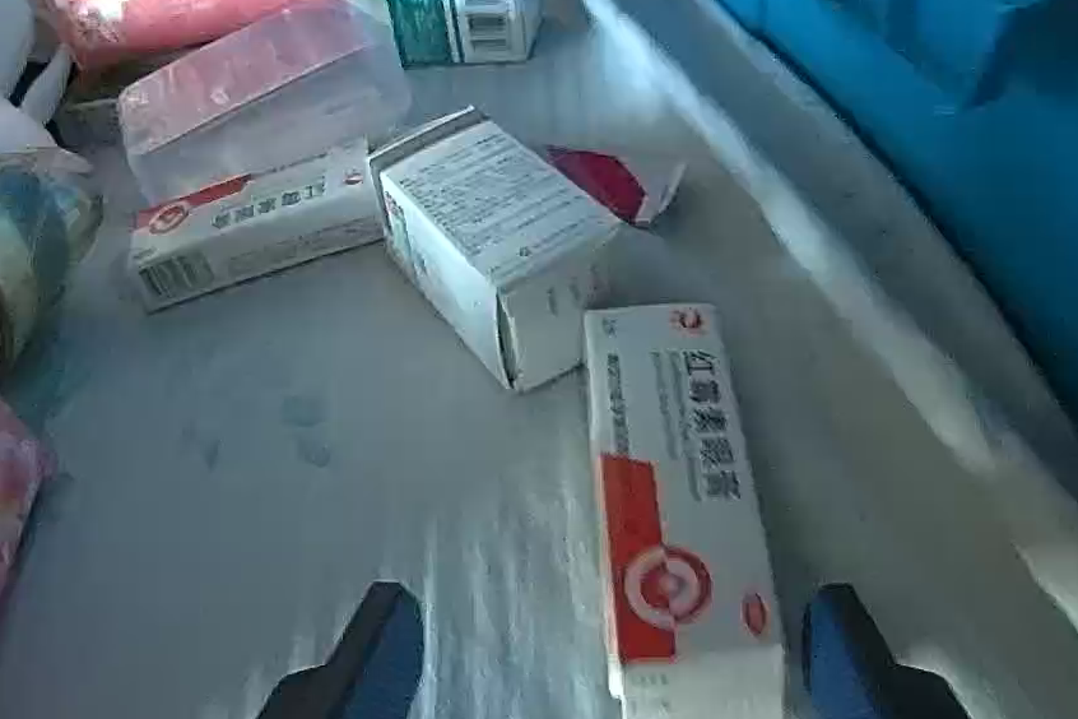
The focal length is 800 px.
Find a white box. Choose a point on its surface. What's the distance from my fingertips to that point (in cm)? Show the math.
Where the fingertips would meet: at (595, 588), depth ≈ 12.9 cm
White box: at (695, 629), depth ≈ 10.2 cm
Ahead = object depth - fingertip depth = 10.2 - 12.9 = -2.7 cm
Right of the fingertips ≈ 1.3 cm
Down from the fingertips ≈ -0.2 cm
Straight-line distance = sqrt(ahead^2 + right^2 + down^2) = sqrt((-2.7)^2 + 1.3^2 + (-0.2)^2) = 3.0 cm
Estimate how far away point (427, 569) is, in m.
0.125
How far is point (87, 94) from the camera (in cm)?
22.4
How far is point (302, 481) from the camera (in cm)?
13.6
